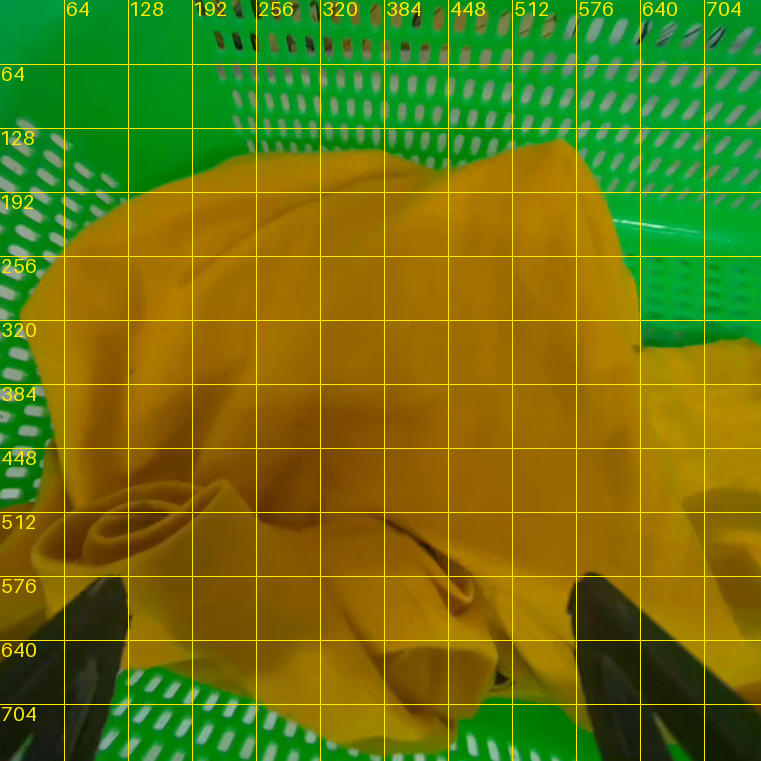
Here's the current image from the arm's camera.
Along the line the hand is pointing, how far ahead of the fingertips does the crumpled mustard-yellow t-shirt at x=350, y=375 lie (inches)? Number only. 3.0
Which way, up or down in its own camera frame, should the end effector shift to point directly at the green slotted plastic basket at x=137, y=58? up
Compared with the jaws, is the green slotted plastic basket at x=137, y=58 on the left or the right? left
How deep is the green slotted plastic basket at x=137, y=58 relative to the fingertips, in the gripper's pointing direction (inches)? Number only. 5.6
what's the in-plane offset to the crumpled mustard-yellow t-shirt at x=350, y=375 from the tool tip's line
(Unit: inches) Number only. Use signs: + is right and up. +0.1, +0.3
